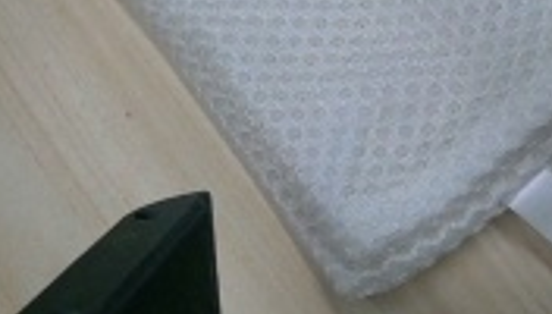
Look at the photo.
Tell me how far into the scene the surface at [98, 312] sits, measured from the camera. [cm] around 6.8 cm
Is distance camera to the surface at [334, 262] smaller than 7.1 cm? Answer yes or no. no
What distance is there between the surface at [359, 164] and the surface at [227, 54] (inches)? around 1.5 in
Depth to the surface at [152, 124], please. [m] around 0.156 m
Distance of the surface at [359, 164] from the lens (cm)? around 13.4 cm
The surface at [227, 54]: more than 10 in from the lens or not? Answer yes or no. no
